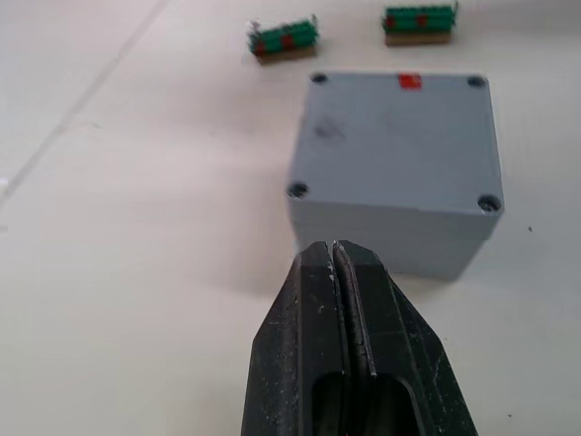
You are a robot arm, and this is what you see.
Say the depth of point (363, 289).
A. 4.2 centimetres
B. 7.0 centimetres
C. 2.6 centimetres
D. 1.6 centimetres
B
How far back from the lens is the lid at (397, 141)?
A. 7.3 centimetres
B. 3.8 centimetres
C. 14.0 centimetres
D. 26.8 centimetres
C
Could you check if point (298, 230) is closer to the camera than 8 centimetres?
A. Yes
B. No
B
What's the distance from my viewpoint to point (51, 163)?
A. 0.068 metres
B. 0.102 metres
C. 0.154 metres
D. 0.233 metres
D
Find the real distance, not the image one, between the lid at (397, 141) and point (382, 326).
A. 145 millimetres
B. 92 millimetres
B
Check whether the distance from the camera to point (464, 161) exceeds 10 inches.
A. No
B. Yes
A
